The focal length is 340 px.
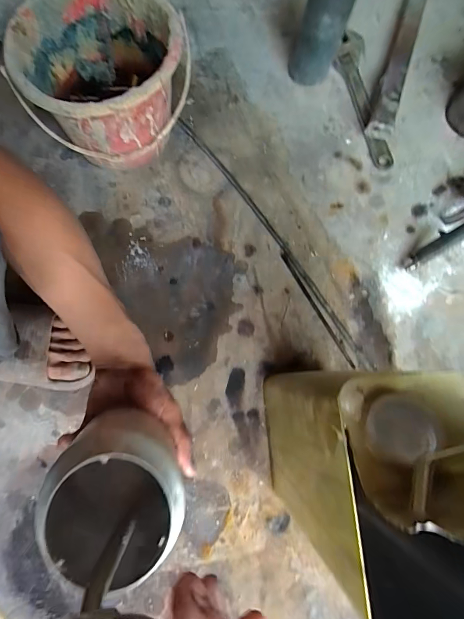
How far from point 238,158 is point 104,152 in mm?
227

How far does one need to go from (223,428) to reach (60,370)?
0.243 metres

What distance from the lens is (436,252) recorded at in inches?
21.26

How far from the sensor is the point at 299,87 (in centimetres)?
62.3

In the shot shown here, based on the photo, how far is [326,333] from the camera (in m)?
0.534

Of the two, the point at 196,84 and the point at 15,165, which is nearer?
the point at 15,165

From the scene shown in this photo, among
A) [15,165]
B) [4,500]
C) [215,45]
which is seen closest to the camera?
[15,165]

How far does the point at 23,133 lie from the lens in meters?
0.549

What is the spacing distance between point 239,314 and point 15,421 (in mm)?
359

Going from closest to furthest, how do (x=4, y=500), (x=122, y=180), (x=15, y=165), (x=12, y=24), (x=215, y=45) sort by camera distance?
(x=15, y=165), (x=12, y=24), (x=4, y=500), (x=122, y=180), (x=215, y=45)

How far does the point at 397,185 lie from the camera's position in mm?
594

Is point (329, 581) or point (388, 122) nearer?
point (329, 581)

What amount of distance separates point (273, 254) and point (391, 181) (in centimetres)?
24.7

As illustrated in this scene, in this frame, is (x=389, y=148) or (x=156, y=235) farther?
(x=389, y=148)

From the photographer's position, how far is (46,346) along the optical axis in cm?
44.7

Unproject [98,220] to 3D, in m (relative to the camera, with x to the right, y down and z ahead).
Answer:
(-0.221, -0.147, 0.532)

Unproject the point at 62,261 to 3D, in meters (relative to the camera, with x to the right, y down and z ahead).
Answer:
(-0.172, -0.049, 0.325)

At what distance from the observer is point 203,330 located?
1.689 feet

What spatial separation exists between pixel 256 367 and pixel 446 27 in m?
0.767

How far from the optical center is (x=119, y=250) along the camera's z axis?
524 millimetres

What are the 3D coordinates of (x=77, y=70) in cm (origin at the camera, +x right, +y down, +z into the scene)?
(-24.4, -37.7, 49.6)

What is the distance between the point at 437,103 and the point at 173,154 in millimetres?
493

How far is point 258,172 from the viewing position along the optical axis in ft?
1.873
